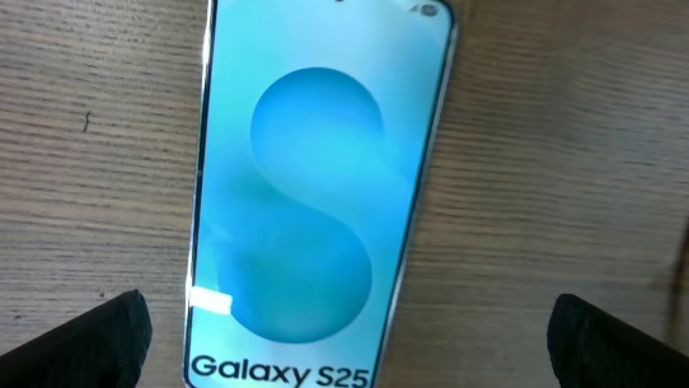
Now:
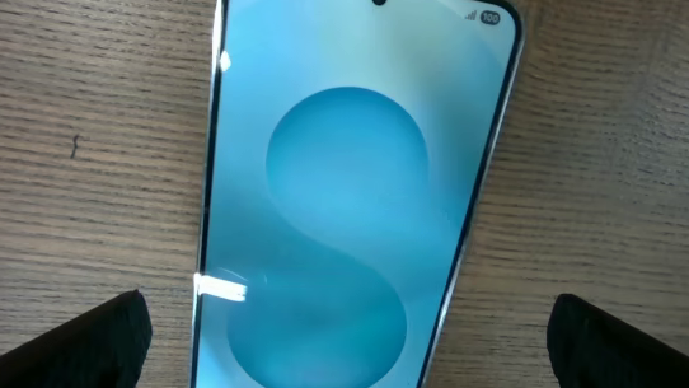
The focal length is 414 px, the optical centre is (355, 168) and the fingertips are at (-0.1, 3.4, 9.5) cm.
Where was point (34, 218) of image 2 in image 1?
[50, 185]
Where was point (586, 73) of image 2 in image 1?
[513, 57]
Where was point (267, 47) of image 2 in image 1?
[250, 37]
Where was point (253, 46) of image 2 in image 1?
[239, 36]
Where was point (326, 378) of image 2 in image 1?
[303, 323]
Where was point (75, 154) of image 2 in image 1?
[87, 128]
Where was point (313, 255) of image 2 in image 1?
[291, 213]
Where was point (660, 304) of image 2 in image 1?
[588, 255]
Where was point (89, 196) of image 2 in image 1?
[98, 165]
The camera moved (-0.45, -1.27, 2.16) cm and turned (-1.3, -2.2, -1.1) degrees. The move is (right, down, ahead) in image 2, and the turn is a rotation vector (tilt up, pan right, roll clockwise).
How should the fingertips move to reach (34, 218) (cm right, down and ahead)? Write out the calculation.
Same point in image 1: (50, 185)
Lens distortion: small
Without the rotation = (50, 185) rotated by (1.3, 2.2, 1.1) degrees = (74, 170)
Disparity in y = 170 − 218 = -48 px
Pixels from centre = 170 − 168 = 2 px
Depth = (focal length × move down − pixels from centre × move ahead) / disparity = (414 × (-1.27) − 2 × 2.16) / (-48) = (-525.78 − 4.32) / (-48) = -530.1 / (-48) = 11.0 cm
Right of the camera ≈ -8.7 cm
Down from the camera ≈ 1.3 cm
Offset = (right, down, depth) − fingertips = (-8.7, 1.3, 11.0) − (-0.1, 3.4, 9.5) = (-8.6, -2.1, 1.5) cm
Between the fingers? no
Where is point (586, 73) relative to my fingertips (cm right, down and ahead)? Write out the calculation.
Same point in image 1: (513, 57)
Lens distortion: small
Without the rotation = (513, 57) rotated by (1.3, 2.2, 1.1) degrees = (535, 48)
Disparity in x = 535 − 586 = -51 px
Pixels from centre = 535 − 355 = 180 px
Depth = (focal length × move right − pixels from centre × move ahead) / disparity = (414 × (-0.45) − 180 × 2.16) / (-51) = (-186.3 − 388.8) / (-51) = -575.1 / (-51) = 11.3 cm
Right of the camera = (x − centre x) × depth / focal length = (586 − 355) × 11.3 / 414 = 6.3 cm
Down from the camera = (y − centre y) × depth / focal length = (73 − 168) × 11.3 / 414 = -2.6 cm
Offset = (right, down, depth) − fingertips = (6.3, -2.6, 11.3) − (-0.1, 3.4, 9.5) = (6.4, -6.0, 1.8) cm
Between the fingers? no
